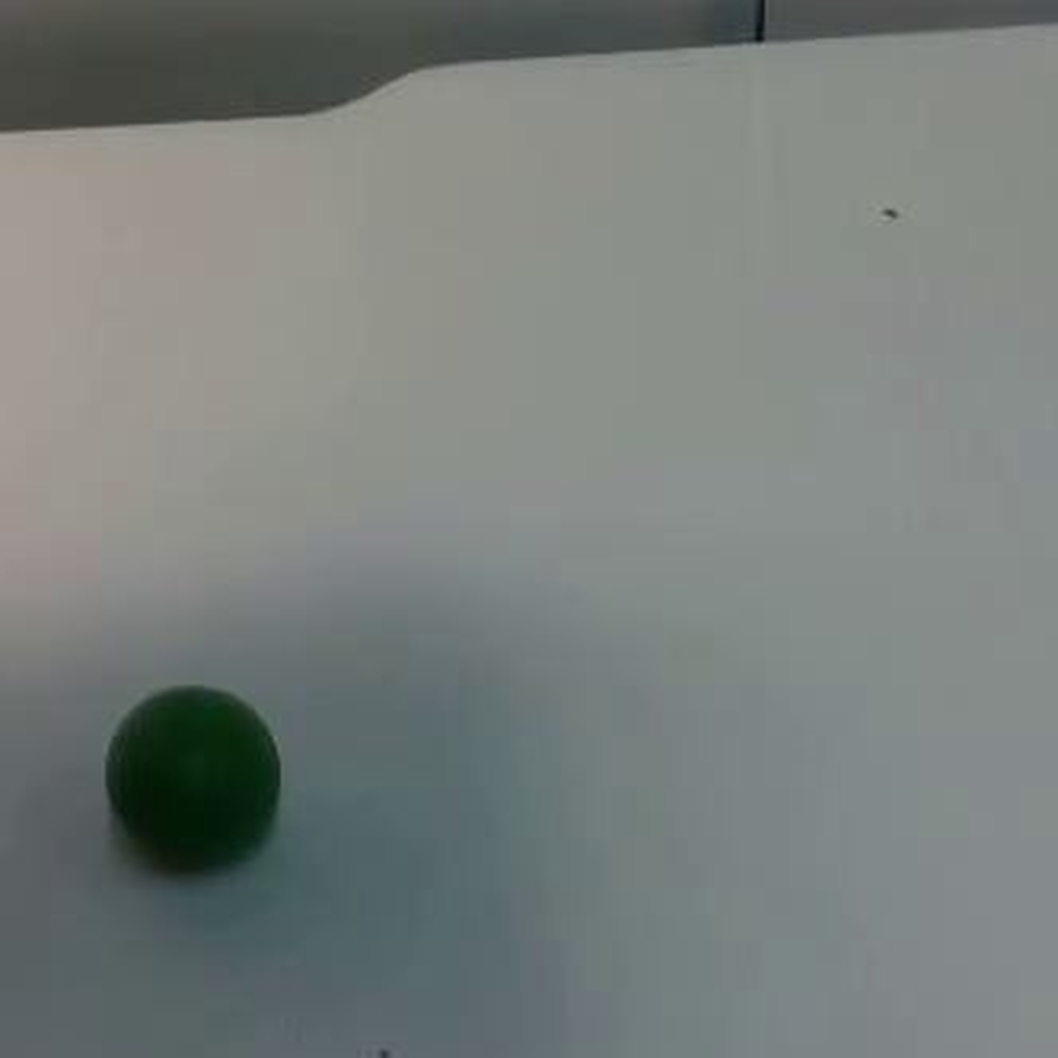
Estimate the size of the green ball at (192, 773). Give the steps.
Physical span ≈ 4.5 cm
Endpoints: (192, 689), (192, 871)
Span in pixels = 871 - 689 = 182 px
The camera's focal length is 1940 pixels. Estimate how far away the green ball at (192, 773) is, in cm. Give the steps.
Distance = focal length · physical span / span in pixels = 1940 · 4.5 / 182 = 48.0 cm
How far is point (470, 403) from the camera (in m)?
0.618
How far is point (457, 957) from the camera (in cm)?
47.1
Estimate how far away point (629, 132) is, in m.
0.723
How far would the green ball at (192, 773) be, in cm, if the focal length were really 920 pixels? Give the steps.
Distance = focal length · physical span / span in pixels = 920 · 4.5 / 182 = 22.7 cm
